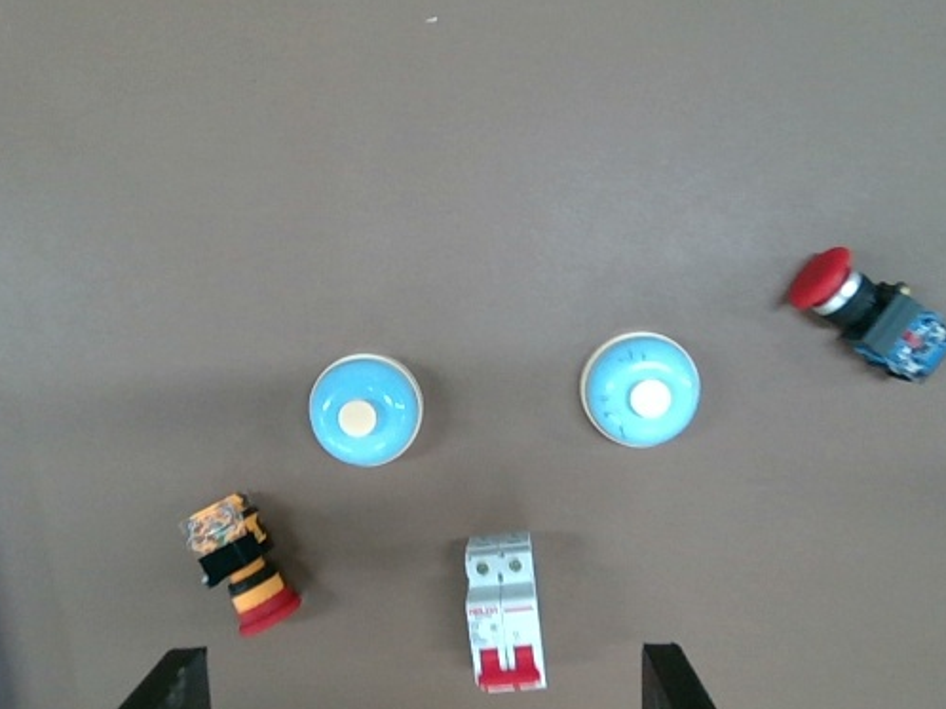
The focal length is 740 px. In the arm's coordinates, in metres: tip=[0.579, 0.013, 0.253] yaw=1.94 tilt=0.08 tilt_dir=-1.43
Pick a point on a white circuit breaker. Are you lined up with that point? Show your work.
White circuit breaker: at (500, 601)
Going straight down, the gripper lands at: (487, 450)
Offset right in the picture: about 0.010 m
Offset up in the picture: about -0.068 m
Picture right, in the arm's axes = (cos(yaw), sin(yaw)) = (cos(1.94), sin(1.94)) = (-0.361, 0.933)
Picture up, in the arm's axes = (-sin(yaw), cos(yaw)) = (-0.933, -0.361)
Move = offset right * picture right + offset up * picture up = 0.010 * (-0.361, 0.933) + (-0.068) * (-0.933, -0.361) = (0.060, 0.034) m
Goal = tip + move = (0.579, 0.013) + (0.060, 0.034) = (0.639, 0.047) m
Distance to move = sqrt(0.060^2 + 0.034^2) = 0.069 m
Lined up (within 0.02 m)? 0.069 >= 0.02, so no
